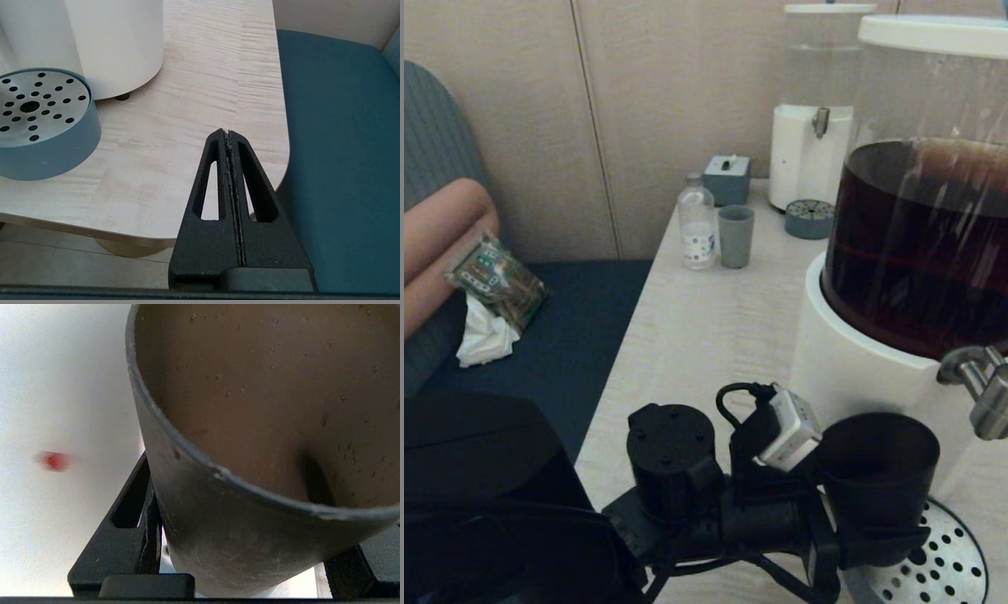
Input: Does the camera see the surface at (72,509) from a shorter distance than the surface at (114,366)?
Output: No.
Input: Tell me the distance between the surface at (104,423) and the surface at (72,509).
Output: That's roughly 4.6 cm.
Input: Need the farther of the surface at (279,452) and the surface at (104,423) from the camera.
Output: My answer is the surface at (279,452).
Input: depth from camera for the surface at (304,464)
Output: About 15.0 cm.
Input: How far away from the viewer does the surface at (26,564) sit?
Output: I'd say 13.8 cm.
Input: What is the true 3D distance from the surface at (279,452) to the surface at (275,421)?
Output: Around 1.9 cm, point to point.
